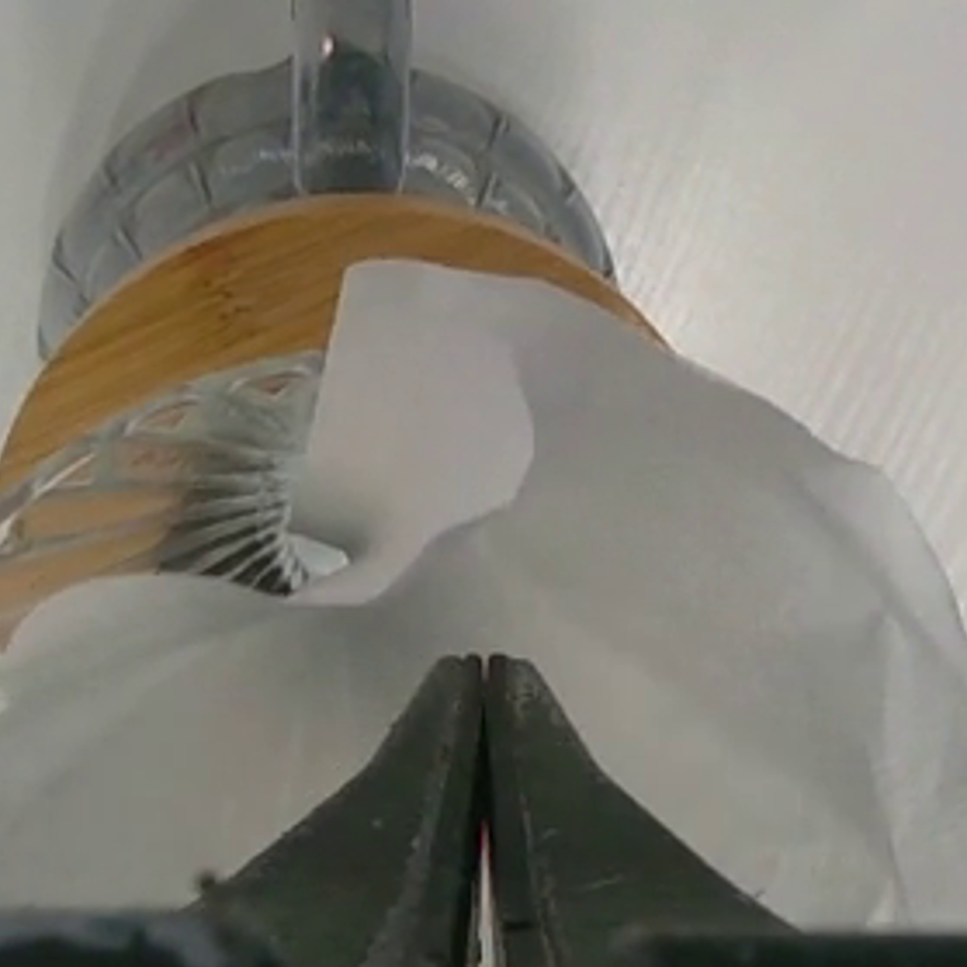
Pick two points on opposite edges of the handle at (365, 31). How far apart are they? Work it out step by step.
Real size ≈ 1.5 cm
Edge pixels: (296, 31), (410, 31)
Apparent size = 410 − 296 = 114 px
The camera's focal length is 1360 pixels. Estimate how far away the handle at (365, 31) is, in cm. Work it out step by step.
Depth = focal length × real size ÷ apparent size = 1360 × 1.5 ÷ 114 = 17.9 cm
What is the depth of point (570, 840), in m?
0.091
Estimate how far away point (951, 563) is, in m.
0.311
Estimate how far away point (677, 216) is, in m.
0.272
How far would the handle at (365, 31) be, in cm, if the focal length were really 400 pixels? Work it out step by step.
Depth = focal length × real size ÷ apparent size = 400 × 1.5 ÷ 114 = 5.3 cm
